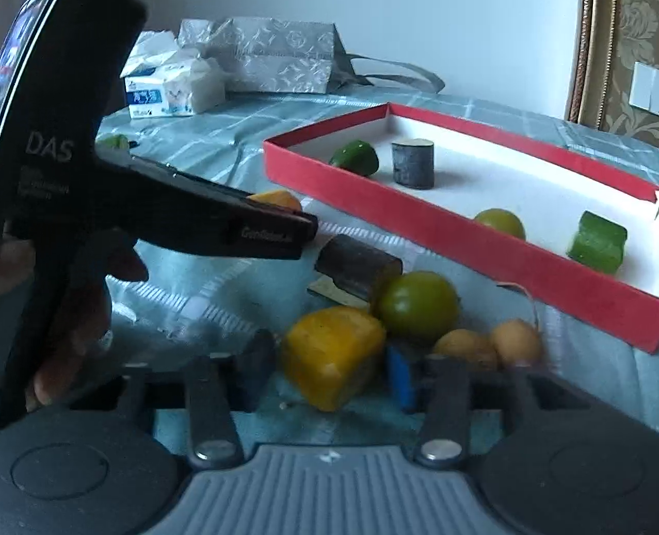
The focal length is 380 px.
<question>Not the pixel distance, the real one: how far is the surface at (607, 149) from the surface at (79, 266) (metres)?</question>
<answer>0.605 m</answer>
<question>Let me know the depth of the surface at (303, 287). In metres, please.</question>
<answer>0.211 m</answer>
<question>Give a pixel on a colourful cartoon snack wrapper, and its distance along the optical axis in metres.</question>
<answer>Not visible</answer>
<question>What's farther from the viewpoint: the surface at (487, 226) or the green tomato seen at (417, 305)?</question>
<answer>The surface at (487, 226)</answer>
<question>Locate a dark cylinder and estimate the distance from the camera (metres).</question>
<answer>(358, 266), 0.173 m</answer>
